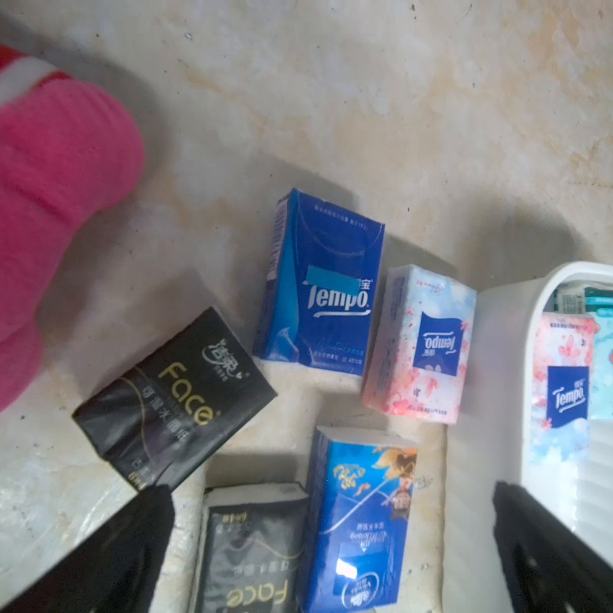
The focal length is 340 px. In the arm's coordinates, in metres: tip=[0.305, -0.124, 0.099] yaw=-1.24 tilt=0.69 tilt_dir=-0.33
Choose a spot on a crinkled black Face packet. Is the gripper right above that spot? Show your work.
Crinkled black Face packet: pixel (174, 394)
Spot straight below the gripper: (261, 425)
Gap right in the image ≈ -0.040 m
Gap up in the image ≈ 0.021 m
Image right, in the arm's axes = (cos(yaw), sin(yaw)) = (cos(-1.24), sin(-1.24)) = (0.325, -0.946)
Image up, in the arm's axes = (-sin(yaw), cos(yaw)) = (0.946, 0.325)
Move = gap right · image right + gap up · image up = -0.040 · (0.325, -0.946) + 0.021 · (0.946, 0.325) = (0.007, 0.045) m
New position = tip + move = (0.305, -0.124) + (0.007, 0.045) = (0.312, -0.079) m
Distance to move = √(0.007² + 0.045²) = 0.046 m
Lined up (within 0.02 m)? 0.046 ≥ 0.02, so no
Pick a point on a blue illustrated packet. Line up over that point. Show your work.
Blue illustrated packet: pixel (360, 519)
Spot straight below the gripper: (261, 425)
Gap right in the image ≈ 0.040 m
Gap up in the image ≈ -0.040 m
Image right, in the arm's axes = (cos(yaw), sin(yaw)) = (cos(-1.24), sin(-1.24)) = (0.325, -0.946)
Image up, in the arm's axes = (-sin(yaw), cos(yaw)) = (0.946, 0.325)
Move = gap right · image right + gap up · image up = 0.040 · (0.325, -0.946) + (-0.040) · (0.946, 0.325) = (-0.025, -0.051) m
New position = tip + move = (0.305, -0.124) + (-0.025, -0.051) = (0.280, -0.175) m
Distance to move = √((-0.025)² + (-0.051)²) = 0.057 m
Lined up to begin with (within 0.02 m)? 0.057 ≥ 0.02, so no
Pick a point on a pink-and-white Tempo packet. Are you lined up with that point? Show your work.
Pink-and-white Tempo packet: pixel (419, 346)
Spot straight below the gripper: (261, 425)
Gap right in the image ≈ 0.074 m
Gap up in the image ≈ 0.036 m
Image right, in the arm's axes = (cos(yaw), sin(yaw)) = (cos(-1.24), sin(-1.24)) = (0.325, -0.946)
Image up, in the arm's axes = (-sin(yaw), cos(yaw)) = (0.946, 0.325)
Move = gap right · image right + gap up · image up = 0.074 · (0.325, -0.946) + 0.036 · (0.946, 0.325) = (0.058, -0.058) m
New position = tip + move = (0.305, -0.124) + (0.058, -0.058) = (0.363, -0.182) m
Distance to move = √(0.058² + (-0.058)²) = 0.082 m
Lined up (within 0.02 m)? 0.082 ≥ 0.02, so no
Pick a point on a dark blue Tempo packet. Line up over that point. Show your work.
Dark blue Tempo packet: pixel (320, 282)
Spot straight below the gripper: (261, 425)
Gap right in the image ≈ 0.018 m
Gap up in the image ≈ 0.065 m
Image right, in the arm's axes = (cos(yaw), sin(yaw)) = (cos(-1.24), sin(-1.24)) = (0.325, -0.946)
Image up, in the arm's axes = (-sin(yaw), cos(yaw)) = (0.946, 0.325)
Move = gap right · image right + gap up · image up = 0.018 · (0.325, -0.946) + 0.065 · (0.946, 0.325) = (0.067, 0.004) m
New position = tip + move = (0.305, -0.124) + (0.067, 0.004) = (0.372, -0.120) m
Distance to move = √(0.067² + 0.004²) = 0.067 m
Lined up to begin with (within 0.02 m)? 0.067 ≥ 0.02, so no
